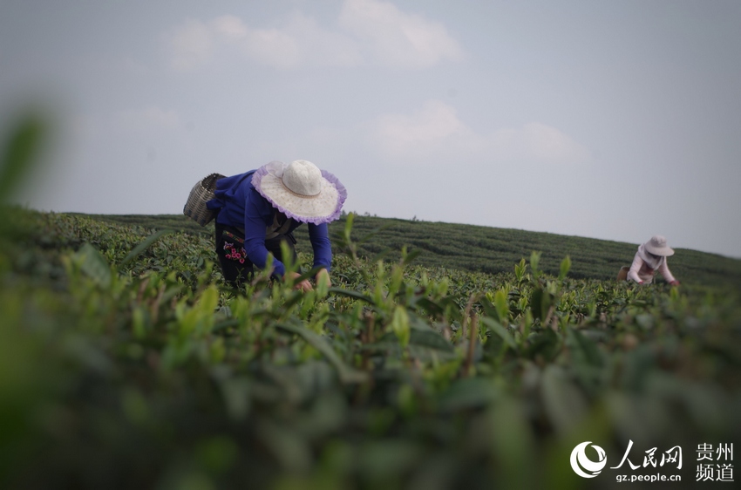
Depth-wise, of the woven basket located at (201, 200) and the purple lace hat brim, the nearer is the purple lace hat brim.
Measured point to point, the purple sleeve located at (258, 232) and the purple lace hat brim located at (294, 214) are 23 cm apart.
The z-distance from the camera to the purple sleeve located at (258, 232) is 345 cm.
